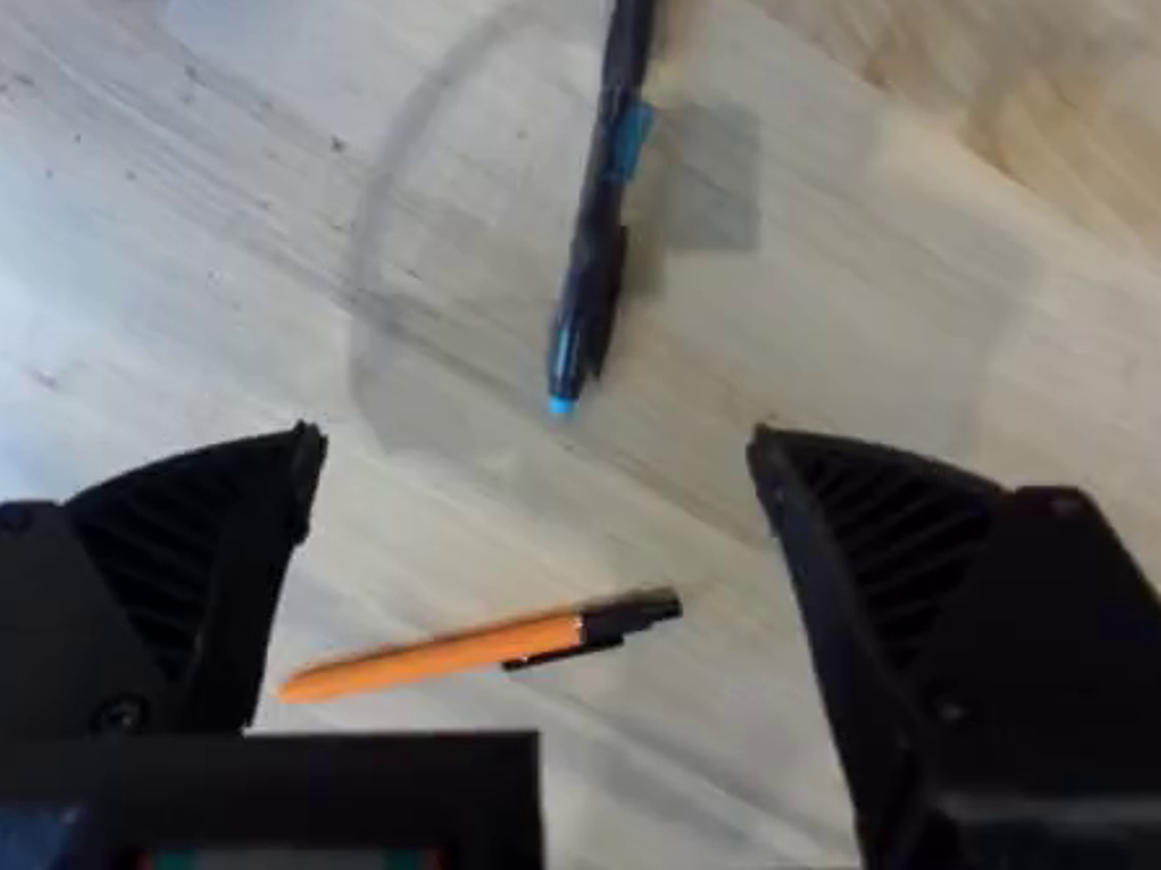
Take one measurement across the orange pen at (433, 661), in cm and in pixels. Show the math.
Actual size ≈ 14.9 cm
Edge pixels: (278, 695), (682, 608)
Size in the image = √((682 - 278)² + (695 - 608)²) = 413 px
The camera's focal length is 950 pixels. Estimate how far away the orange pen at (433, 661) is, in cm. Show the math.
Depth = focal length × actual size / size in the image = 950 × 14.9 / 413 = 34.3 cm
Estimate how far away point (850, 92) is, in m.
0.269
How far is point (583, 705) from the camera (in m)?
0.345
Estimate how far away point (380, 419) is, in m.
0.310
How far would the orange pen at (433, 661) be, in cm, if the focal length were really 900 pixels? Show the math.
Depth = focal length × actual size / size in the image = 900 × 14.9 / 413 = 32.5 cm
